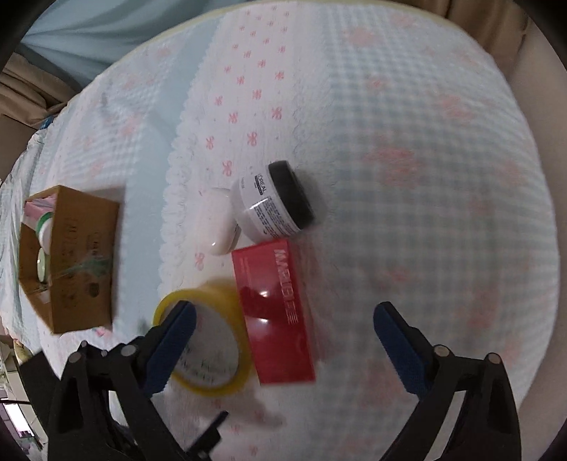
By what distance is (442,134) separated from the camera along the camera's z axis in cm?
16.0

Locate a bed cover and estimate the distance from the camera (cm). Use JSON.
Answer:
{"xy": [407, 176], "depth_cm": 16.3}

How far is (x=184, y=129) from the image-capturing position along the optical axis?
22.3 cm

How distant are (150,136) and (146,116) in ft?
0.165

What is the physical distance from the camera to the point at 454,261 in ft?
0.467

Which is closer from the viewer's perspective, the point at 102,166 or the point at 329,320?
the point at 329,320

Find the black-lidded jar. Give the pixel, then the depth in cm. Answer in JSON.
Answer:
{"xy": [272, 207], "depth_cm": 13.7}

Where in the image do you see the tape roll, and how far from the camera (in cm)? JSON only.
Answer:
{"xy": [208, 345], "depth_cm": 14.4}

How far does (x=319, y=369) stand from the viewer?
0.155 metres

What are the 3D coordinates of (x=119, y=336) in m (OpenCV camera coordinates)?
(-0.219, 0.136, 0.204)

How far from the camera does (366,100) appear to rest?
18.2 cm

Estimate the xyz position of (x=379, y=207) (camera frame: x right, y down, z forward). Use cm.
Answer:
(7.7, -1.9, 16.5)

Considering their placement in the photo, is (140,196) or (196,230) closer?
(196,230)

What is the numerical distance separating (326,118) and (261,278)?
0.510 feet

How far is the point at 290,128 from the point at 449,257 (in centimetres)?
18.3

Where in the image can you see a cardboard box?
(71,258)

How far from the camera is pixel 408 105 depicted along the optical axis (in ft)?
0.563

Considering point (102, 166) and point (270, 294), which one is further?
point (102, 166)

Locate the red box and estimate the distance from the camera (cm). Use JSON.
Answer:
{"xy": [276, 320], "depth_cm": 13.4}

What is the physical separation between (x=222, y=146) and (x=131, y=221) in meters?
0.144

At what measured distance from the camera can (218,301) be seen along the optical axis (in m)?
0.147

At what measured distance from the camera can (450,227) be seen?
148 mm
